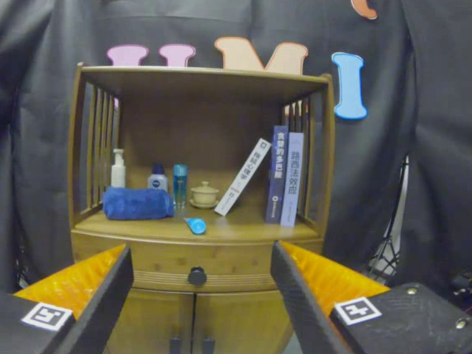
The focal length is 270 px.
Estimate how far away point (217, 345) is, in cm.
47.8
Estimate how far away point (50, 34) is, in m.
0.84
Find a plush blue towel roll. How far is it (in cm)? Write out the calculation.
Position in the image: (128, 203)
Endpoints: (102, 203), (173, 203)
Size in the image = 173 − 102 = 71 px
Actual size ≈ 16.9 cm
Depth = focal length × actual size / size in the image = 270 × 16.9 / 71 = 64.3 cm
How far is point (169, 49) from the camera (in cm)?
93.4
